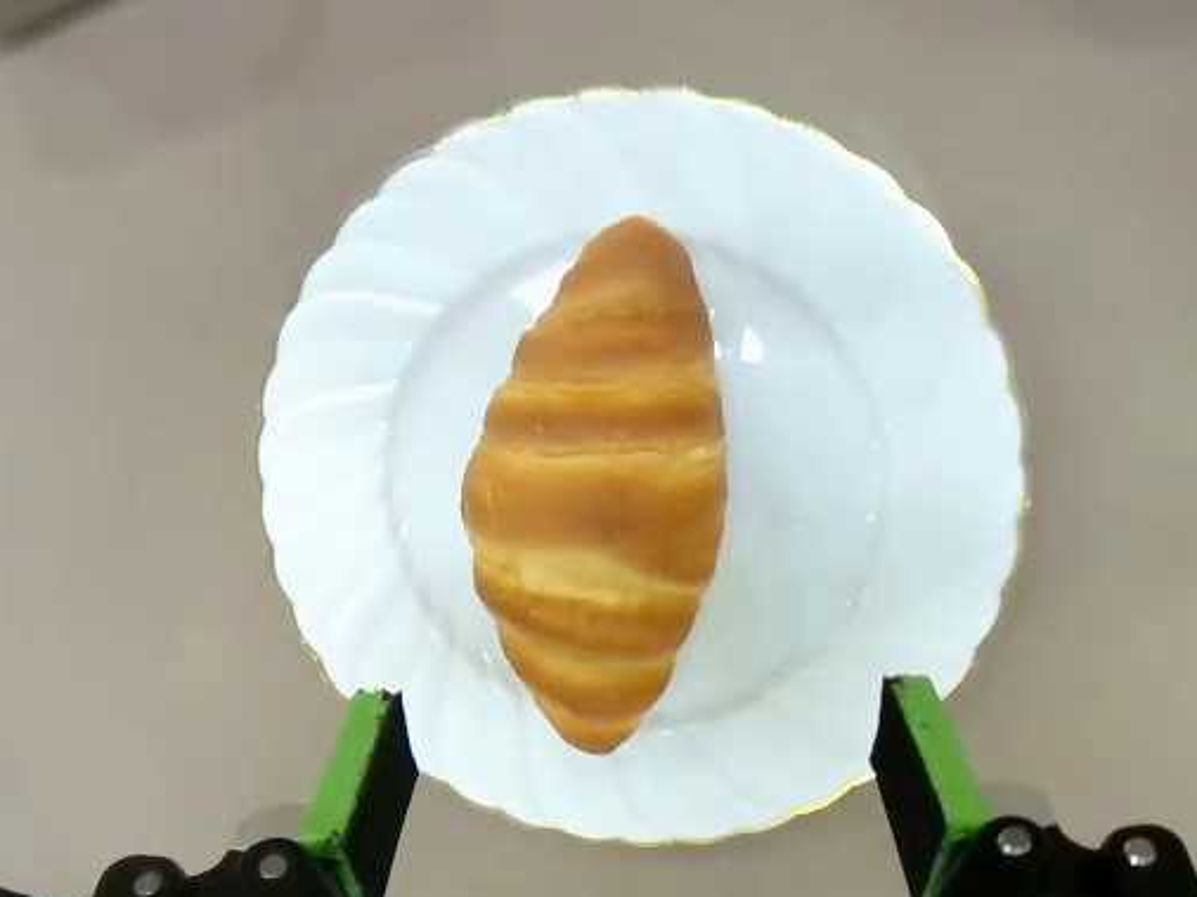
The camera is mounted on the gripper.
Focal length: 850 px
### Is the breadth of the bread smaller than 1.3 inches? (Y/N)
N

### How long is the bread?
~4.9 inches

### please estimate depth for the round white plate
~8.6 inches

